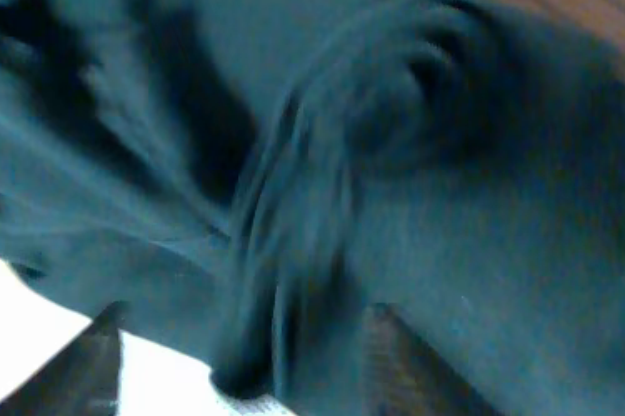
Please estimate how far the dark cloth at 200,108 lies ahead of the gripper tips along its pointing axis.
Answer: Approximately 0.097 m
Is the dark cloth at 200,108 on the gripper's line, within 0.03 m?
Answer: Yes
